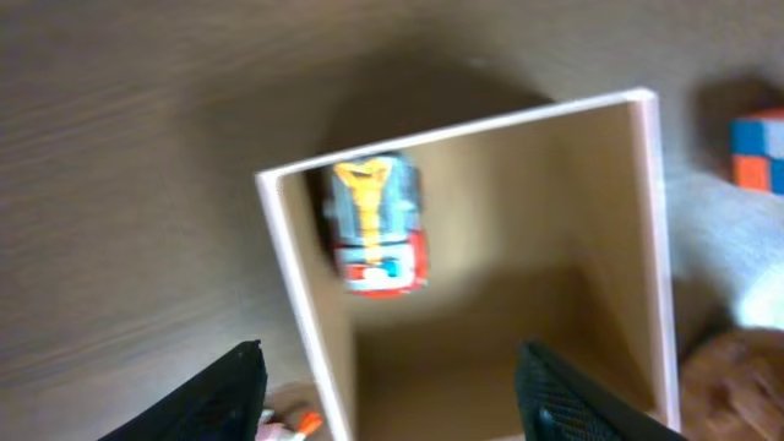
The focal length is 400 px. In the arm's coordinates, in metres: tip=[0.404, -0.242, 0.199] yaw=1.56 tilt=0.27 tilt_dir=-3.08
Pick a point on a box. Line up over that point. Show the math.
Box: pixel (543, 195)
Where the gripper would land: (396, 235)
Gap right in the picture ~ 0.107 m
Gap up in the picture ~ 0.016 m
Picture right, in the arm's axes = (cos(yaw), sin(yaw)) = (cos(1.56), sin(1.56)) = (0.011, 1.000)
Picture up, in the arm's axes = (-sin(yaw), cos(yaw)) = (-1.000, 0.011)
Move = gap right * picture right + gap up * picture up = 0.107 * (0.011, 1.000) + 0.016 * (-1.000, 0.011) = (-0.015, 0.107) m
New position = tip + move = (0.404, -0.242) + (-0.015, 0.107) = (0.389, -0.135) m
Distance to move = sqrt((-0.015)**2 + 0.107**2) = 0.108 m
Lined up already (within 0.02 m)? 0.108 >= 0.02, so no
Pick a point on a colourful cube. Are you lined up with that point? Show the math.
Colourful cube: pixel (757, 129)
Where the gripper would land: (396, 235)
Gap right in the picture ~ 0.239 m
Gap up in the picture ~ 0.066 m
Picture right, in the arm's axes = (cos(yaw), sin(yaw)) = (cos(1.56), sin(1.56)) = (0.011, 1.000)
Picture up, in the arm's axes = (-sin(yaw), cos(yaw)) = (-1.000, 0.011)
Move = gap right * picture right + gap up * picture up = 0.239 * (0.011, 1.000) + 0.066 * (-1.000, 0.011) = (-0.063, 0.240) m
New position = tip + move = (0.404, -0.242) + (-0.063, 0.240) = (0.341, -0.002) m
Distance to move = sqrt((-0.063)**2 + 0.240**2) = 0.248 m
Lined up (within 0.02 m)? 0.248 >= 0.02, so no
